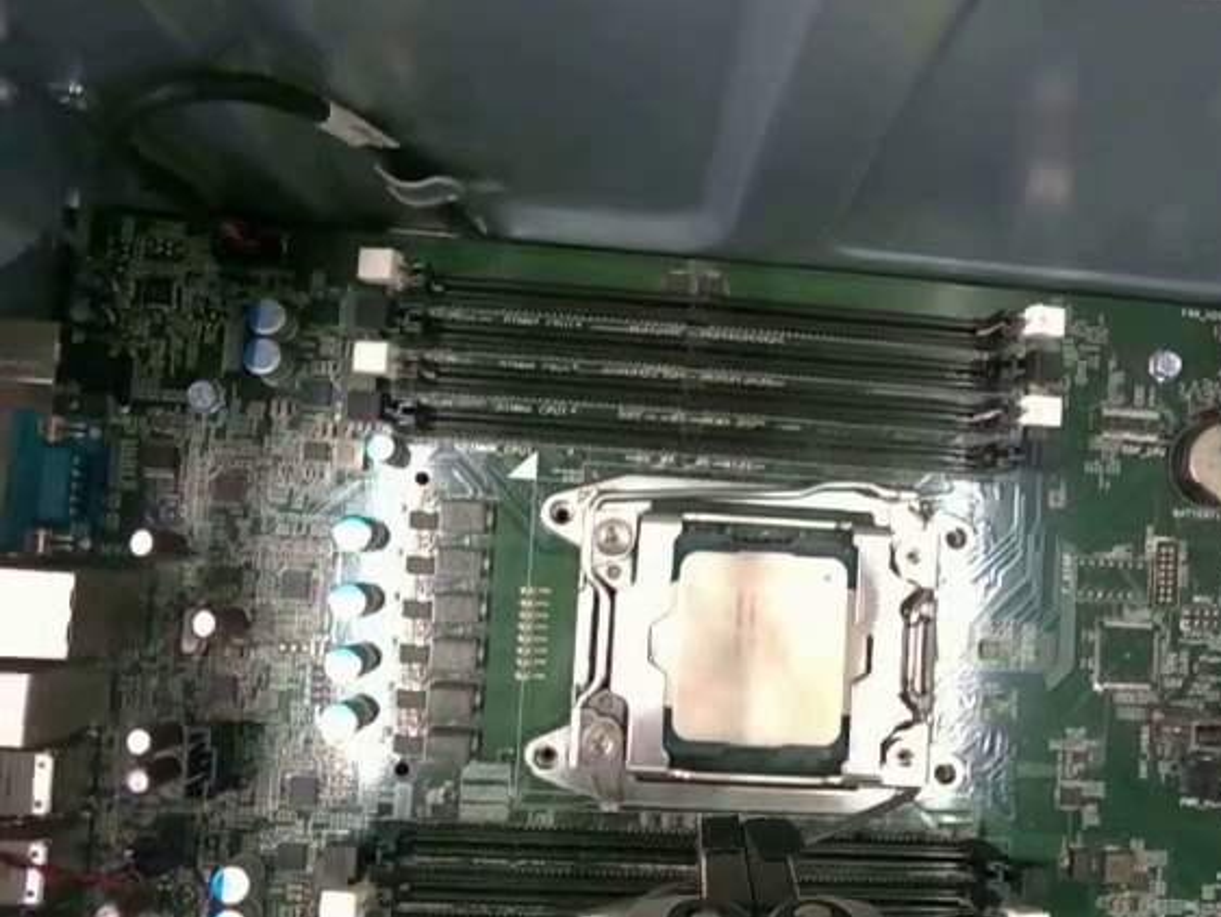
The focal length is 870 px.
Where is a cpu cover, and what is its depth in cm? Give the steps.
Pixel: (633, 646)
Edges: (575, 638), (936, 655)
Apparent span = √((936 - 575)² + (655 - 638)²) = 361 px
Real span ≈ 8.3 cm
Depth = focal length × real span / apparent span = 870 × 8.3 / 361 = 20.0 cm
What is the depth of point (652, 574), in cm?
19.5
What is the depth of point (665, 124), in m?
0.15
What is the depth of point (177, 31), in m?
0.13
